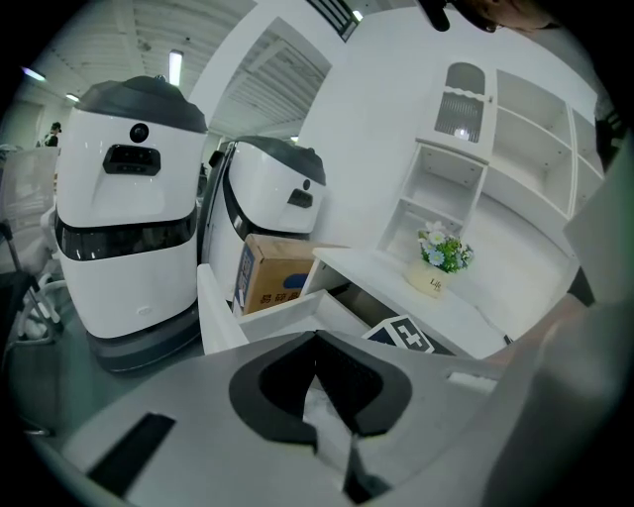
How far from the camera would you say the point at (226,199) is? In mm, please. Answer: Approximately 598 mm.
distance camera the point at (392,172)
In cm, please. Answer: I'd say 74.6 cm.
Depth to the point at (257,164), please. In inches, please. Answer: Maybe 21.3 in.
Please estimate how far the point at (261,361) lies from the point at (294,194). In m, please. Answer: Roughly 0.690 m.
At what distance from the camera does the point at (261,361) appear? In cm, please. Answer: Maybe 6.3 cm.
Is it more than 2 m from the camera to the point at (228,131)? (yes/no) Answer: yes
